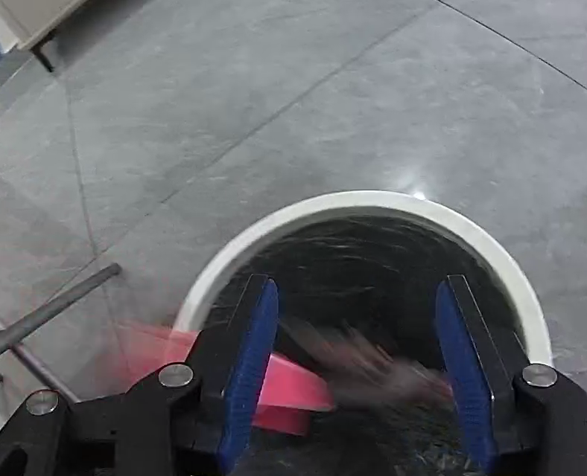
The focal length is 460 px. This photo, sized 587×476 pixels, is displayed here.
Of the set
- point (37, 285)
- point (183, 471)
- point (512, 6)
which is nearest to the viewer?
point (183, 471)

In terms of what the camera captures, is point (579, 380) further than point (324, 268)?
Yes

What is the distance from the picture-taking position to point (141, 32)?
1.126 metres

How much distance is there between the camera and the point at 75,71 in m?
1.196

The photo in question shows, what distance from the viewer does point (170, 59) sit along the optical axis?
0.992 meters

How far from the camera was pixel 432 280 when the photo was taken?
34.3cm

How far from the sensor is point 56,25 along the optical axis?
120.2 cm

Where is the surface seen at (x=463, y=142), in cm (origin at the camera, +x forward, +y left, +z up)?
(59.2, -23.4, 12.9)

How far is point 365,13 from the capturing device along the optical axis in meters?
0.800

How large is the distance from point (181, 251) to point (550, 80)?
625 millimetres

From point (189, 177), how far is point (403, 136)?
0.369m

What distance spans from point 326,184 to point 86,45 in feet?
3.487

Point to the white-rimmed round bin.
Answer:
(369, 207)

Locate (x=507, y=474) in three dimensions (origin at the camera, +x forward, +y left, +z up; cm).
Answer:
(6.8, -3.6, -4.4)

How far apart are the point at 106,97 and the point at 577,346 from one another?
1089mm

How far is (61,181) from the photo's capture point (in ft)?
3.116

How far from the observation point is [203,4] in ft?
3.480

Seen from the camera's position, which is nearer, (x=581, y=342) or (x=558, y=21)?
(x=581, y=342)
